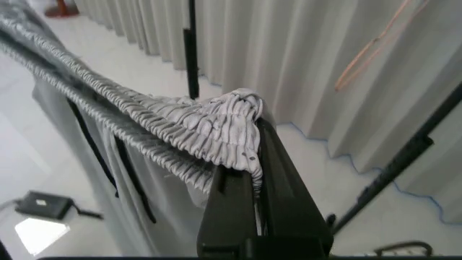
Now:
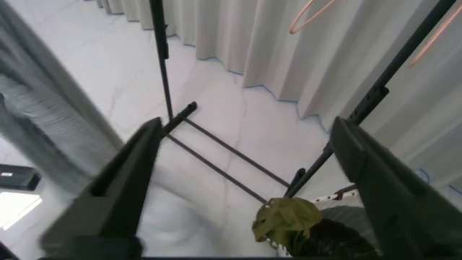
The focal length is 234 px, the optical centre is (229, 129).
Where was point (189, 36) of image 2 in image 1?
[217, 77]
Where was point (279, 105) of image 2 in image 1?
[308, 143]
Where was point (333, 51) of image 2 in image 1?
[365, 91]
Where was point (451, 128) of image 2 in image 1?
out of view
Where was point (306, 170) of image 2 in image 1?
[337, 217]
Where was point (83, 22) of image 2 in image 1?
[124, 61]
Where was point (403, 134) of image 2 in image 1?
[451, 181]
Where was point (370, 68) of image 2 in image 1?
[407, 109]
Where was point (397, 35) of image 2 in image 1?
[436, 76]
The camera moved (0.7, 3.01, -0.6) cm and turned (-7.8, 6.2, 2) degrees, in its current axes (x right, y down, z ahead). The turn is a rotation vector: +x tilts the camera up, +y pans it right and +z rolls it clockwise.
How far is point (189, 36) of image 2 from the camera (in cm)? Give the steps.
In image 1: (217, 77)
Lens distortion: small
Corrected for the turn = (217, 77) rotated by (7.8, -6.2, -2) degrees = (188, 42)
Disparity in y = 42 − 36 = 6 px, too small to triangulate
Depth by eye ≈ 164.9 cm
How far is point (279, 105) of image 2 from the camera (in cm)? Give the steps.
In image 1: (308, 143)
Lens distortion: small
Corrected for the turn = (308, 143) rotated by (7.8, -6.2, -2) degrees = (281, 109)
Disparity in y = 109 − 105 = 4 px, too small to triangulate
Depth by eye ≈ 149.0 cm
